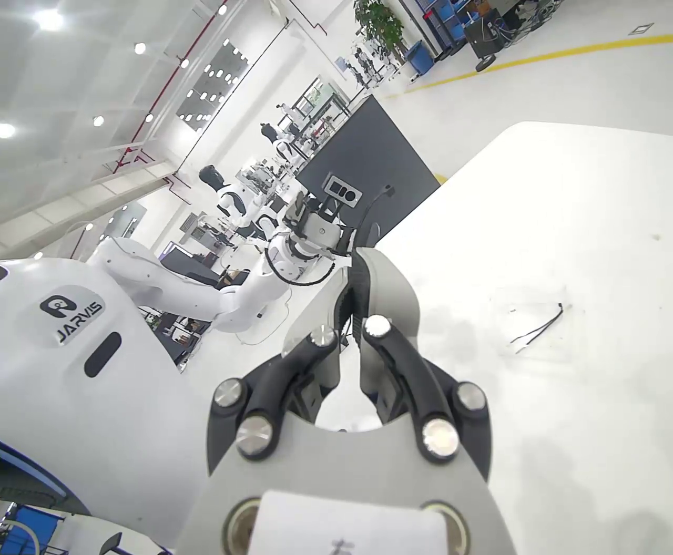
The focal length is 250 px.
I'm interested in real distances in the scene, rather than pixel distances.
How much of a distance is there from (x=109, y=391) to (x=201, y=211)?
6641mm

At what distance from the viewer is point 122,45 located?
334.9cm

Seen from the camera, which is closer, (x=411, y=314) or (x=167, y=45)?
(x=411, y=314)

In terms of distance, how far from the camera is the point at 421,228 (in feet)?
2.324

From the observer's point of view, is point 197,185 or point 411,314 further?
point 197,185

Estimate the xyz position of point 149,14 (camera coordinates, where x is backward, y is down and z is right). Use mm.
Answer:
(-3362, -3709, -3028)

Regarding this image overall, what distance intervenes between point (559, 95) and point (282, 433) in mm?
2509

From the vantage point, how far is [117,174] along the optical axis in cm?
487.1

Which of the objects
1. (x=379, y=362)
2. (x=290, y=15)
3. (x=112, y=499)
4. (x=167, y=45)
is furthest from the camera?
(x=290, y=15)

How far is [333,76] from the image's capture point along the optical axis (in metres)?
5.439

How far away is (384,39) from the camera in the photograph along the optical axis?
184.97 inches

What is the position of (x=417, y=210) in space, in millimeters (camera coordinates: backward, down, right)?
(-779, -159, 216)

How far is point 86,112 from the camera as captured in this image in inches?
140.35

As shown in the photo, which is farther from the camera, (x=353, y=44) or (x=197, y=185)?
(x=197, y=185)

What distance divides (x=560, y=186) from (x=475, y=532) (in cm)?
60.5

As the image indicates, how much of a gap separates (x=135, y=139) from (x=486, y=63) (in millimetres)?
6552

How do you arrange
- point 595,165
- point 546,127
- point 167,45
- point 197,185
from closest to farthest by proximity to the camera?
1. point 595,165
2. point 546,127
3. point 167,45
4. point 197,185

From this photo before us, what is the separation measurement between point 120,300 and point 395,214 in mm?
1853

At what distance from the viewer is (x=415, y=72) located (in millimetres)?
5005

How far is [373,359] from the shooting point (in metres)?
0.085

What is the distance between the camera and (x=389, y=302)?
0.308 ft

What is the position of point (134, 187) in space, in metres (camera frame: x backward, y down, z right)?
(-4.997, -1.568, -4.489)

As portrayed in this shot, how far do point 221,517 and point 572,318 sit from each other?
434 millimetres
